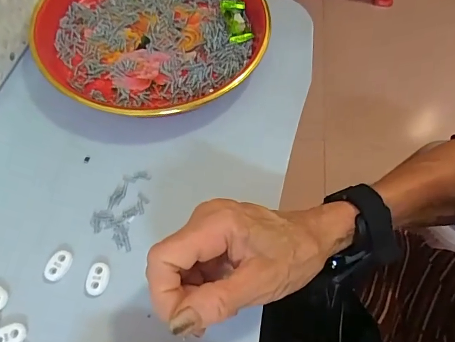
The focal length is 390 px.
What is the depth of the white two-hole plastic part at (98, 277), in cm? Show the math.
Opposite edges: (102, 262), (93, 296)
Physical size ≈ 2.5 cm
Size in pixels = √((102 − 93)² + (296 − 262)²) = 35 px
Depth = focal length × physical size / size in pixels = 390 × 2.5 / 35 = 27.9 cm
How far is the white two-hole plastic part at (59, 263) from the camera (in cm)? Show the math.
Opposite edges: (66, 250), (49, 280)
Physical size ≈ 2.5 cm
Size in pixels = √((66 − 49)² + (280 − 250)²) = 34 px
Depth = focal length × physical size / size in pixels = 390 × 2.5 / 34 = 28.7 cm
